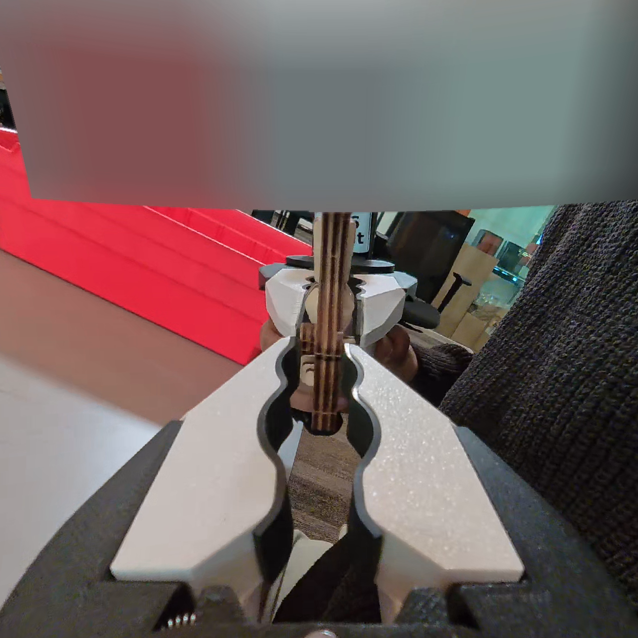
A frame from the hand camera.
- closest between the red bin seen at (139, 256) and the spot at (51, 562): The spot at (51, 562)
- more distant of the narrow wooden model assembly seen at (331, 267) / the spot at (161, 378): The spot at (161, 378)
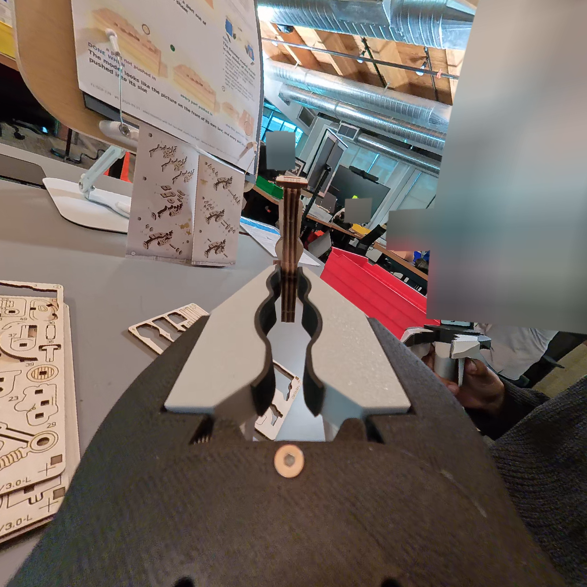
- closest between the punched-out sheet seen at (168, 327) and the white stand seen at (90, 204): The punched-out sheet
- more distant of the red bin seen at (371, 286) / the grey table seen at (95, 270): The red bin
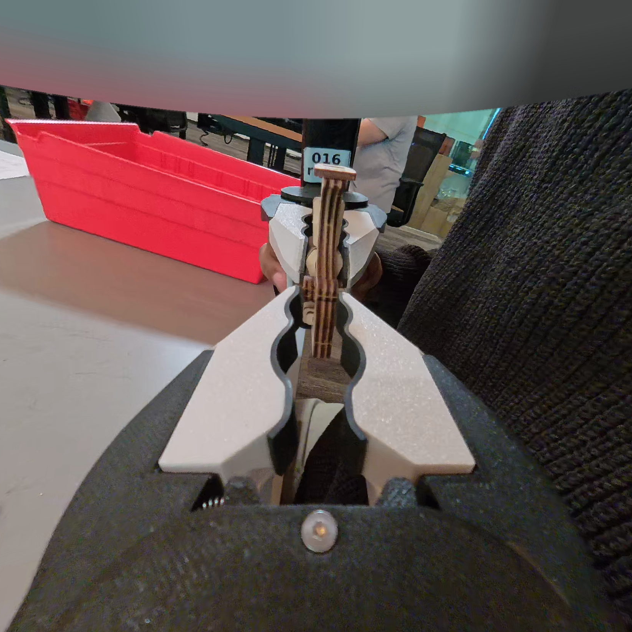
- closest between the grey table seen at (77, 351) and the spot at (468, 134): The grey table seen at (77, 351)
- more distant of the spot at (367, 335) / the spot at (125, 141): The spot at (125, 141)
